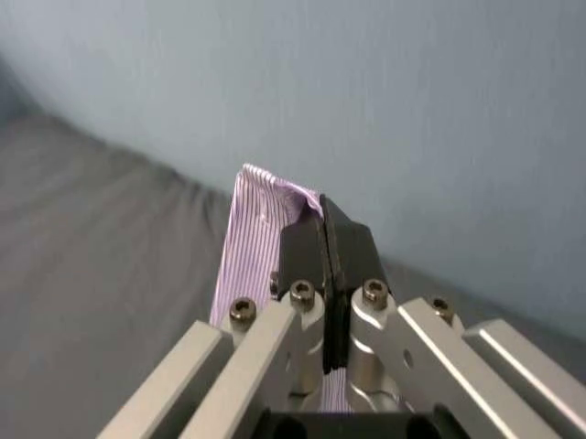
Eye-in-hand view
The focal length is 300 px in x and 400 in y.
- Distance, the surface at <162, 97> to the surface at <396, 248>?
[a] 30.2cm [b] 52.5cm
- b
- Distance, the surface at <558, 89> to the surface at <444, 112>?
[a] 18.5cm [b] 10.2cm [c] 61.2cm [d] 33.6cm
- b
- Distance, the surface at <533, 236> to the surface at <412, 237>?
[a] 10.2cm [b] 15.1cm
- b
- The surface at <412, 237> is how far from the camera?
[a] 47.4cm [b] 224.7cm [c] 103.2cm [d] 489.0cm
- a
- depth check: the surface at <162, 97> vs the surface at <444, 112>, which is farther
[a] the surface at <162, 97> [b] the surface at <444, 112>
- a
